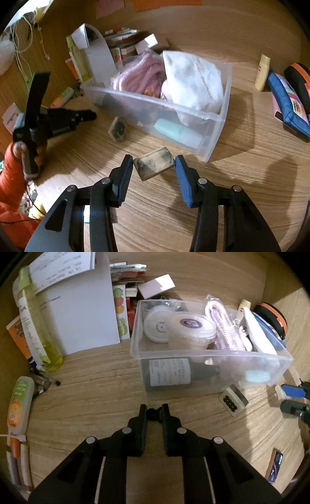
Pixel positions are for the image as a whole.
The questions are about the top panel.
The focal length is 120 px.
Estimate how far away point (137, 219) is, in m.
0.107
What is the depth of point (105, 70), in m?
0.240
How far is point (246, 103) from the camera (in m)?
0.194
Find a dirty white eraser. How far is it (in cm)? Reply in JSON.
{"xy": [153, 164], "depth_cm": 11.6}
